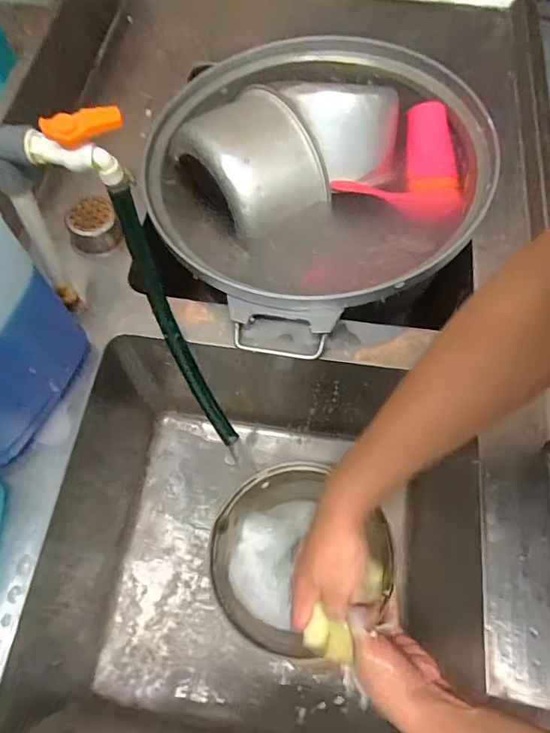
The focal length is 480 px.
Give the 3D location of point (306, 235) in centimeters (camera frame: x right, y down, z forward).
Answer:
(4.1, -17.1, 63.1)

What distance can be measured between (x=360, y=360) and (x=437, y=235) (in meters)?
0.213

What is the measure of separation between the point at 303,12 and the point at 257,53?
1.091 ft

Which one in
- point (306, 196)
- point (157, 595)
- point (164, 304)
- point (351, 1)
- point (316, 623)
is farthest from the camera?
point (351, 1)

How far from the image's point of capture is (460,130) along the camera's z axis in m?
0.697

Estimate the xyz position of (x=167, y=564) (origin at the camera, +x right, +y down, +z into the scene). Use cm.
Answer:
(-17.1, 31.6, 77.2)

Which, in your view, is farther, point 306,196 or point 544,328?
point 306,196

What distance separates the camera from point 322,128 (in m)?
0.625

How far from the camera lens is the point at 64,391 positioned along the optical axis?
0.565 metres

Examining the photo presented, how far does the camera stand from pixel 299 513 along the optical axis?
62.9cm

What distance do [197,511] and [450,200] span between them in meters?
0.617

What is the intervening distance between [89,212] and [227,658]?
666 millimetres

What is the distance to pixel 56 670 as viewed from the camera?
2.338 feet

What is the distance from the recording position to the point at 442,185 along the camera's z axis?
672 millimetres

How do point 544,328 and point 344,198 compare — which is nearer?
point 544,328

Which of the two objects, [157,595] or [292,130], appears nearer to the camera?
[292,130]

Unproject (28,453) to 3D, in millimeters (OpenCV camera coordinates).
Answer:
(-276, 98, 541)

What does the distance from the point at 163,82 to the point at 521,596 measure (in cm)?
87.6

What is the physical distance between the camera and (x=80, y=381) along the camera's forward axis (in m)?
0.578

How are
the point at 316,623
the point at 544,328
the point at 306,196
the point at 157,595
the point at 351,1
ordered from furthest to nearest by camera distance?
the point at 351,1, the point at 157,595, the point at 306,196, the point at 316,623, the point at 544,328

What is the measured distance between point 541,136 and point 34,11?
2.764 ft

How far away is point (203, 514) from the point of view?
80.9 cm

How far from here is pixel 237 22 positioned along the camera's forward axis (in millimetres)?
1050
